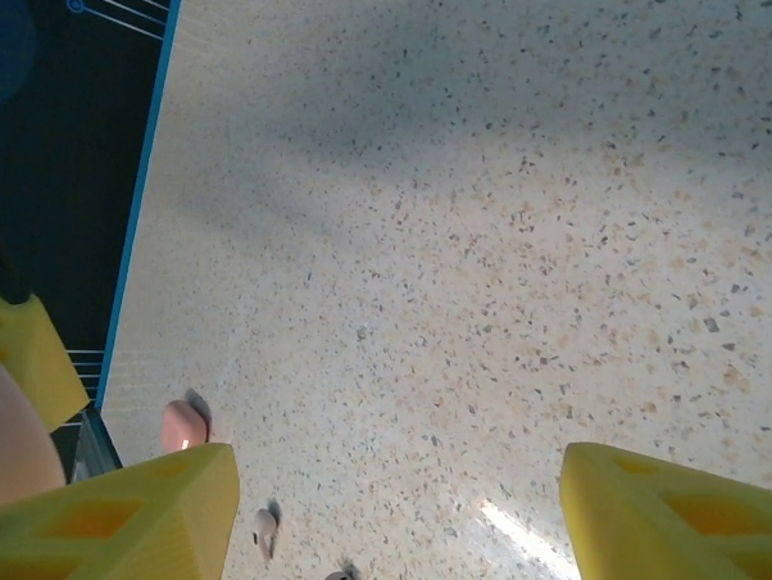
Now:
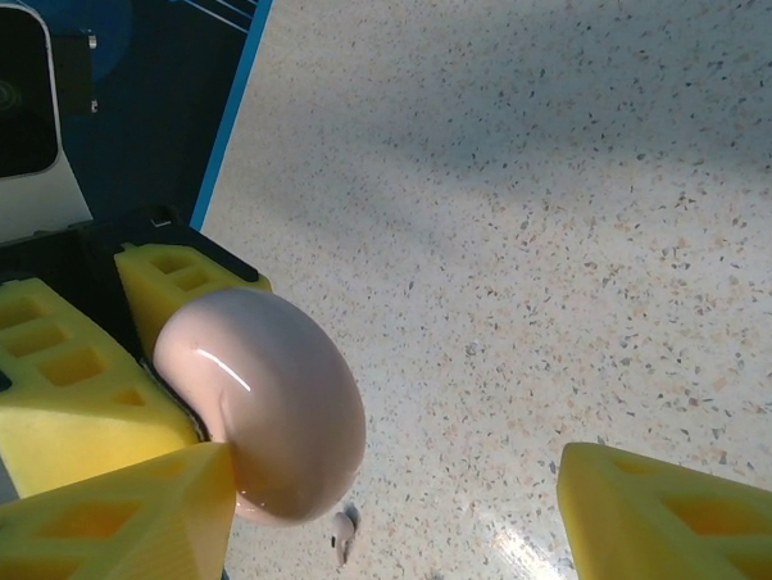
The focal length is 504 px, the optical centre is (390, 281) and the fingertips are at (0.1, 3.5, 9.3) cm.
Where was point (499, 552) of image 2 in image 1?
[396, 529]
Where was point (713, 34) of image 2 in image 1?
out of view
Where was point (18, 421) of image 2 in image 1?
out of view
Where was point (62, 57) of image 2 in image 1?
out of view
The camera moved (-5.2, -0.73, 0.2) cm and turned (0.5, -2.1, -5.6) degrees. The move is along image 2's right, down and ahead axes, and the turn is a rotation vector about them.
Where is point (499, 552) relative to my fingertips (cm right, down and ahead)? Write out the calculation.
Match in image 1: (396, 529)
Lens distortion: small
Without the rotation = (396, 529) rotated by (-0.5, 2.1, 5.6) degrees = (390, 535)
Parallax in x = 390 - 499 = -109 px
Pixels from centre = 390 - 390 = 0 px
Depth = (focal length · move right - pixels from centre · move ahead) / parallax = (504 · (-5.2) - 0 · 0.2) / (-109) = (-2620.8 - 0) / (-109) = -2620.8 / (-109) = 24.0 cm
Right of the camera ≈ 5.3 cm
Down from the camera ≈ 13.1 cm
Offset = (right, down, depth) - fingertips = (5.3, 13.1, 24.0) - (0.1, 3.5, 9.3) = (5.2, 9.6, 14.7) cm
Between the fingers? no
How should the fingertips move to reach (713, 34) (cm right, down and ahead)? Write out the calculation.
Match in image 1: out of view, so can't triangulate
Depth by eye ≈ 20.6 cm
Right of the camera ≈ 13.4 cm
Down from the camera ≈ -10.2 cm
Offset = (right, down, depth) - fingertips = (13.4, -10.2, 20.6) - (0.1, 3.5, 9.3) = (13.3, -13.7, 11.3) cm
Between the fingers? no
